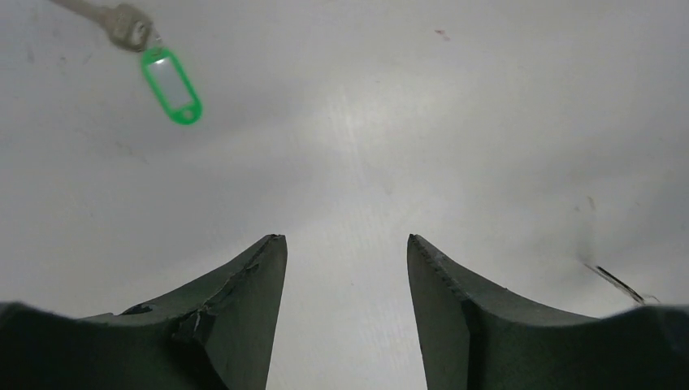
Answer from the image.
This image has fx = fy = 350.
### Which direction, right or left, would a camera pan that heads away from the key at (123, 20)?
Right

### From the camera's perspective, if the gripper moves sideways to knock the green tag at (163, 72) aside, is the gripper side farthest from the green tag at (163, 72) its left or right?
Right

